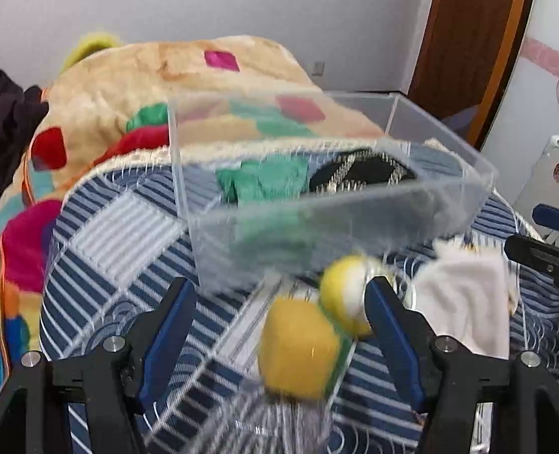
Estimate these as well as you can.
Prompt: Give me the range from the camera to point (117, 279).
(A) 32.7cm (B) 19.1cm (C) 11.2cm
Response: (B)

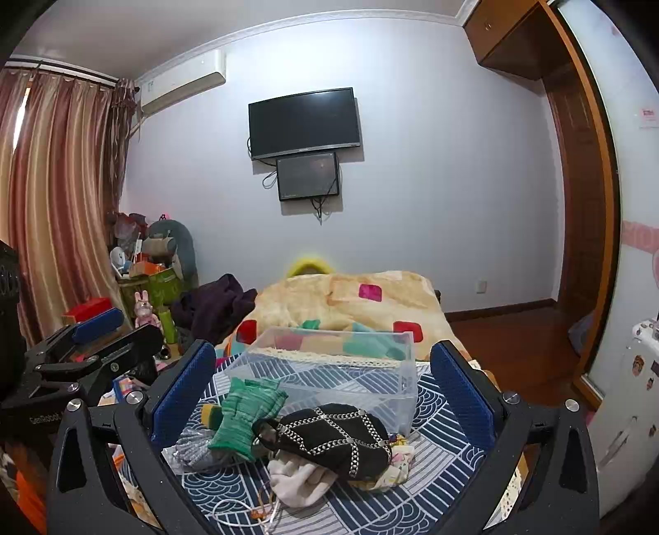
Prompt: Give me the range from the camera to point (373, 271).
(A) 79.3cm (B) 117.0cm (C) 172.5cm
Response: (C)

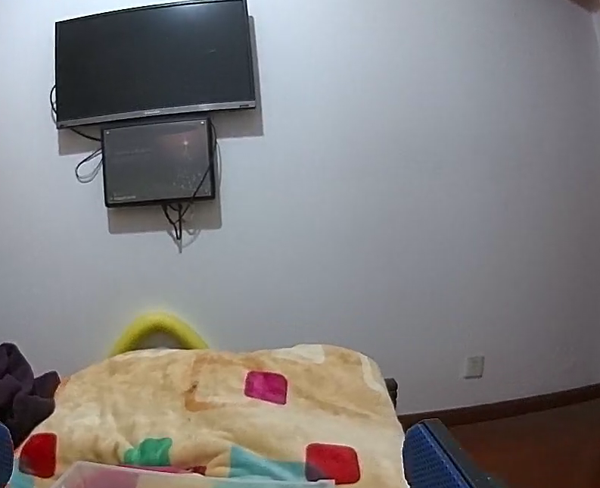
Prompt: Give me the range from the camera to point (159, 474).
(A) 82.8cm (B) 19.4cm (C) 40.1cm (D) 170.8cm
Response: (C)

